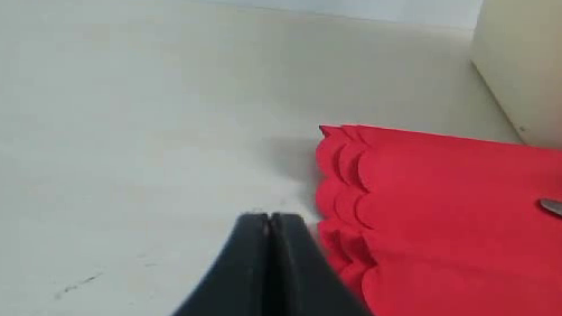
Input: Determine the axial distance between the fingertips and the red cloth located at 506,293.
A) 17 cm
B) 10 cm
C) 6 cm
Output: A)
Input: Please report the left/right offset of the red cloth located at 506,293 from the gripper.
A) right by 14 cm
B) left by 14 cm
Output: A)
